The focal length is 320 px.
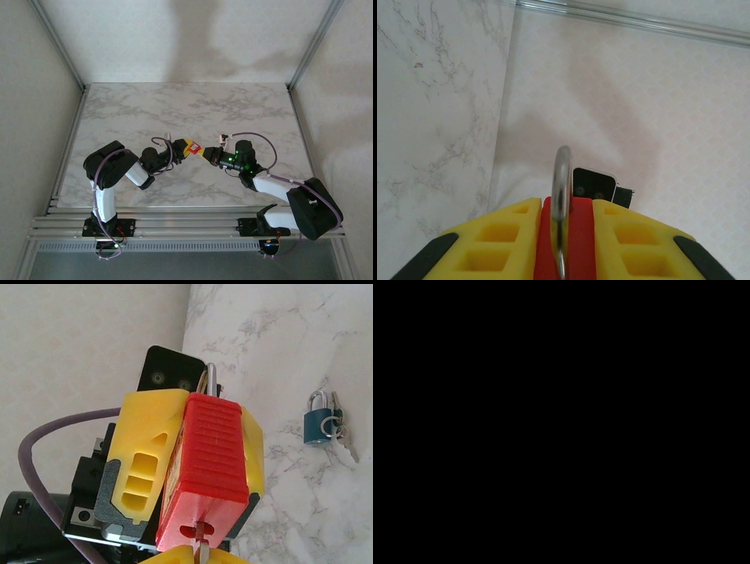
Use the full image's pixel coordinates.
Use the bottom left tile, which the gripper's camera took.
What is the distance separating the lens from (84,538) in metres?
0.17

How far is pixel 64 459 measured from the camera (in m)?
0.69

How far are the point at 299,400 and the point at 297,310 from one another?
0.09 meters

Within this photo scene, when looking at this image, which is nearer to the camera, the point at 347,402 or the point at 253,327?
the point at 347,402

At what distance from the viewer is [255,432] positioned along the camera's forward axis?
13.2 cm

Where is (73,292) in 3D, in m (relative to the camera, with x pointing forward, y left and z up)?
(0.706, 0.246, 0.284)

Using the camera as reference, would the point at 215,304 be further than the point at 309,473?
Yes

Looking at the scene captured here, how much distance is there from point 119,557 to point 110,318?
0.64 metres

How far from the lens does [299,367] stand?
29.2 centimetres

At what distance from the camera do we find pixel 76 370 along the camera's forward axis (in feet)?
2.32

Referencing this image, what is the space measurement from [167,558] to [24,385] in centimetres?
68.7

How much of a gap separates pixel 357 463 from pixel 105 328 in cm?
64.2

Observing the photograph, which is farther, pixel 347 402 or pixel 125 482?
pixel 347 402

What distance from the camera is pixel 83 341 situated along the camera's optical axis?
0.71 m

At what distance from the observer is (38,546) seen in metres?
0.21

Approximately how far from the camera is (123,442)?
12.4cm

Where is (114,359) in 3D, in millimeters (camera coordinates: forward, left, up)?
(733, 163, 146)

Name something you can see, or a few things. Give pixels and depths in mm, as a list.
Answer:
- red padlock (205,461): 94 mm
- key (197,552): 85 mm
- teal padlock (318,418): 240 mm
